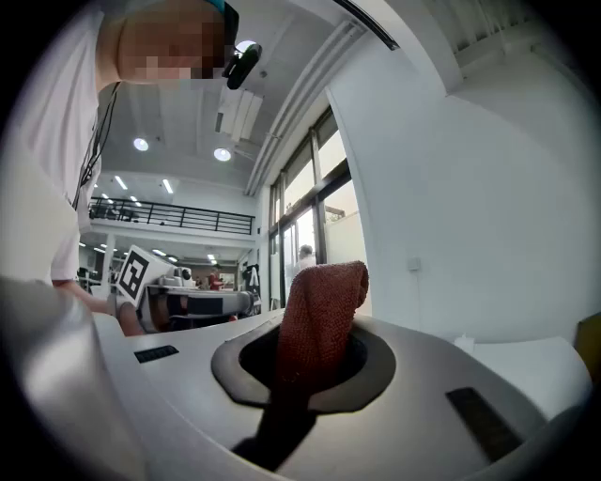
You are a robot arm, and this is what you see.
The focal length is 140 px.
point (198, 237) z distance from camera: 4.00 m.
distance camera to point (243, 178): 5.22 m.
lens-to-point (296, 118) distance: 2.86 m.
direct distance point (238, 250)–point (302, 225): 3.07 m.
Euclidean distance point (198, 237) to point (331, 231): 4.34 m.
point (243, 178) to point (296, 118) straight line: 3.30 m.
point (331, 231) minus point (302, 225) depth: -0.92 m.
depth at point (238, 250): 4.81 m.
